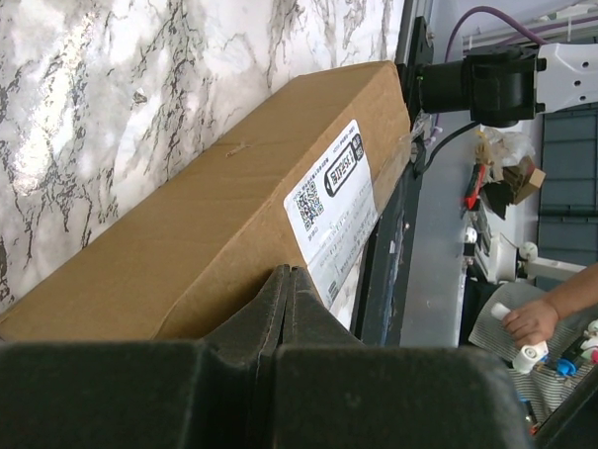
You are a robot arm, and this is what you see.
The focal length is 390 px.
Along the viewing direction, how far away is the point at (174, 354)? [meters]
roughly 0.034 m
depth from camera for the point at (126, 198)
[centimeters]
roughly 17.2 cm
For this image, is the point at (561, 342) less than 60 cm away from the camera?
no
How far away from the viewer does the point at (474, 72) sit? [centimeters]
roughly 44.9 cm
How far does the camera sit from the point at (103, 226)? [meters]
roughly 0.164 m
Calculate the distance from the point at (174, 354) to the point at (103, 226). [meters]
roughly 0.149 m
